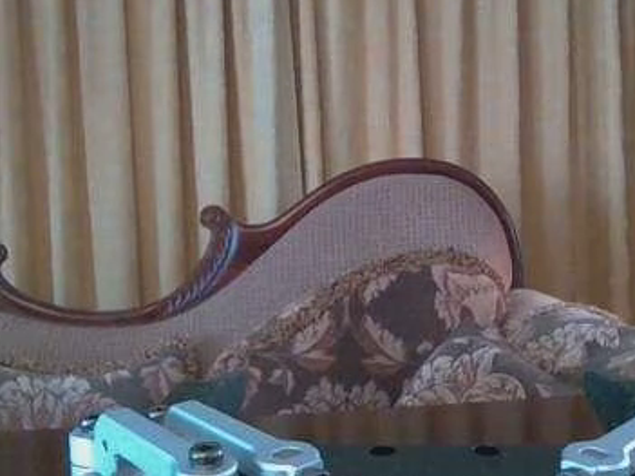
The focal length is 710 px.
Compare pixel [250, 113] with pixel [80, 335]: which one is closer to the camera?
Pixel [80, 335]
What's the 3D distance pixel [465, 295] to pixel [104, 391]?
About 0.84m
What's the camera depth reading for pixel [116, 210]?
About 2.37m
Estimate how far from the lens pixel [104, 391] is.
About 1.63m
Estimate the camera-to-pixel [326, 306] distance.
About 1.61m
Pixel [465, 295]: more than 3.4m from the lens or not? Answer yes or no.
No
